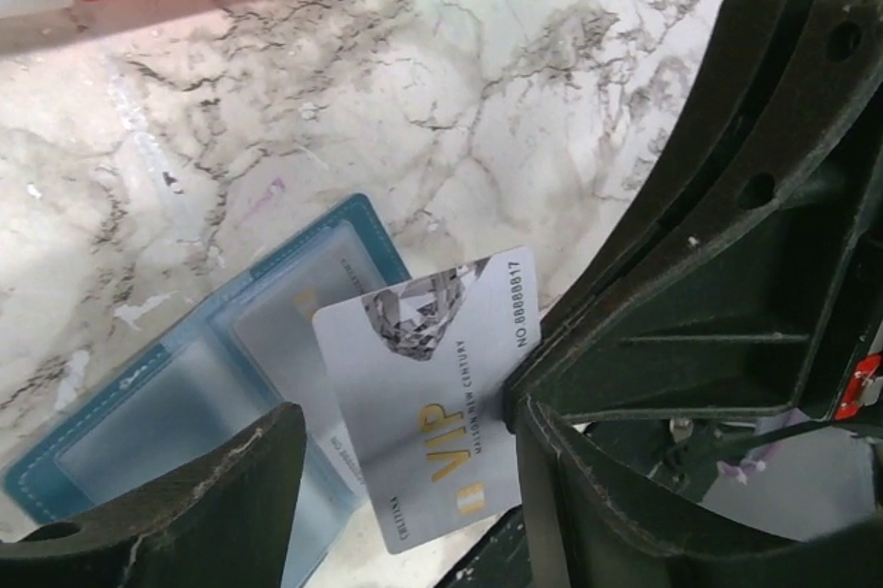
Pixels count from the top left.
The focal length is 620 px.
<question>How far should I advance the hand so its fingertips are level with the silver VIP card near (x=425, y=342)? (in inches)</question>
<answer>0.5 in in the pointing direction.</answer>
